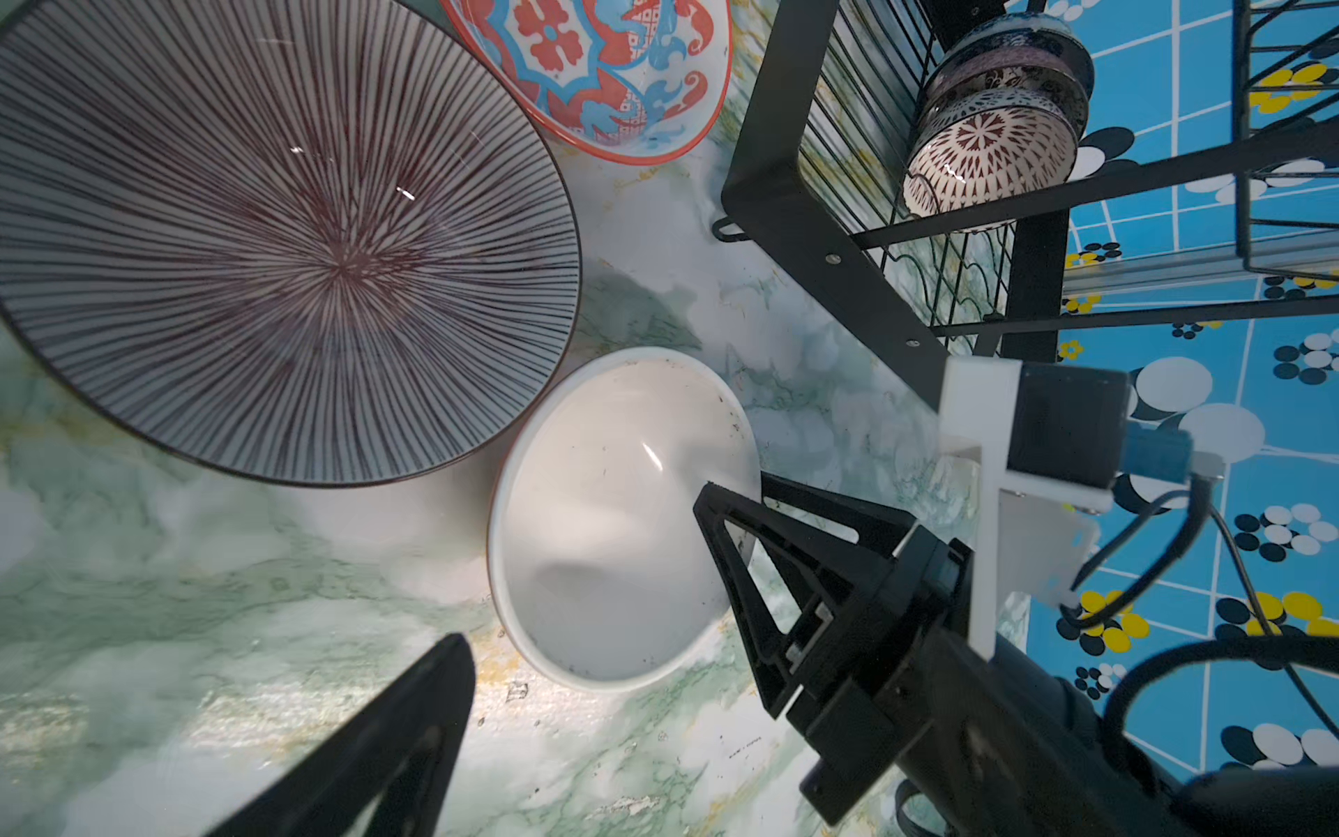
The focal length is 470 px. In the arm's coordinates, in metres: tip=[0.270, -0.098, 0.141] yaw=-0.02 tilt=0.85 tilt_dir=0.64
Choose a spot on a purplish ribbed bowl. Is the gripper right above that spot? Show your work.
Purplish ribbed bowl: pixel (290, 240)
Going straight down, the gripper lands at: (481, 532)
Error right in the picture ≈ -0.059 m
Error up in the picture ≈ 0.097 m
Picture right, in the arm's axes = (cos(yaw), sin(yaw)) = (cos(-0.02), sin(-0.02)) = (1.000, -0.020)
Picture up, in the arm's axes = (-sin(yaw), cos(yaw)) = (0.020, 1.000)
Move = error right × picture right + error up × picture up = -0.059 × (1.000, -0.020) + 0.097 × (0.020, 1.000) = (-0.057, 0.098) m
New position = tip + move = (0.270, -0.098) + (-0.057, 0.098) = (0.213, 0.000) m
Length of the move = √((-0.057)² + 0.098²) = 0.113 m
Lined up (within 0.02 m)? 0.113 ≥ 0.02, so no
